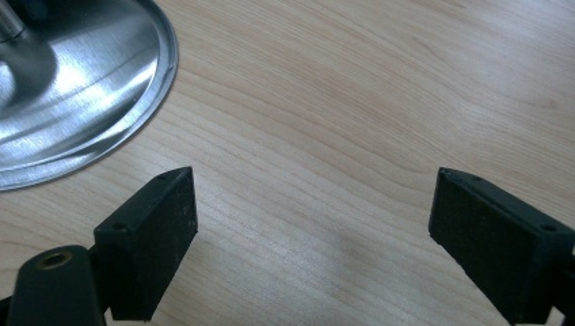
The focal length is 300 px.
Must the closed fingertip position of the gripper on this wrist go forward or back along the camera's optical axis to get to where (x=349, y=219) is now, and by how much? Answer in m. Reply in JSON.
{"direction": "forward", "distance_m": 0.023}

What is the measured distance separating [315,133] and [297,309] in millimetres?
82

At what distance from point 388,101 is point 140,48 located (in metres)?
0.140

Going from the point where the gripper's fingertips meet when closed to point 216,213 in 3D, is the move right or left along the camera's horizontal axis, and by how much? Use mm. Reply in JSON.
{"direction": "left", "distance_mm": 40}

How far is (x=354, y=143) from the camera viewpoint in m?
0.153

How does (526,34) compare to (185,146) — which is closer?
(185,146)

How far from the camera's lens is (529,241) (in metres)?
0.061

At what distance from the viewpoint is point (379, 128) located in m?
0.159

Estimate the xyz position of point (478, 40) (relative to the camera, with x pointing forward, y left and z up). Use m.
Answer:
(0.202, -0.132, 0.084)

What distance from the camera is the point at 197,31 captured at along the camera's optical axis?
0.174m

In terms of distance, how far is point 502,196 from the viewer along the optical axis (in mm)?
75

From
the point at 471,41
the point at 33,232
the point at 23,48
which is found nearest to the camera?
the point at 33,232

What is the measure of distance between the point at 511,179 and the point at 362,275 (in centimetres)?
10.0

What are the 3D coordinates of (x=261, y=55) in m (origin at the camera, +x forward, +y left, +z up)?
(0.172, 0.015, 0.063)

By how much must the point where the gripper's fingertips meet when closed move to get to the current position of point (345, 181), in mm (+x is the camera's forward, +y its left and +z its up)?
(31, -19, -2)

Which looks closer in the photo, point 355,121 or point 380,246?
point 380,246

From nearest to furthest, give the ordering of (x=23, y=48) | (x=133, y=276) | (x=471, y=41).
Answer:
(x=133, y=276), (x=23, y=48), (x=471, y=41)

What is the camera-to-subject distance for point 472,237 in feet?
0.257

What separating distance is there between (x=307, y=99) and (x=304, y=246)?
0.258ft

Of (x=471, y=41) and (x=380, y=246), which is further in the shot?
(x=471, y=41)

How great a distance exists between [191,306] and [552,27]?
0.299 meters

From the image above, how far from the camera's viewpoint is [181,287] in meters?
0.115

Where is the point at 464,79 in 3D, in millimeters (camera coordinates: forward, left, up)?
(184, -111, 52)

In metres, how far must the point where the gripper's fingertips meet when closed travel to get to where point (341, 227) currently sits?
0.035

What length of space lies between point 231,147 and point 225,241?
0.045 metres

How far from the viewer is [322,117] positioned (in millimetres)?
158

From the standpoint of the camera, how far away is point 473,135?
0.165m
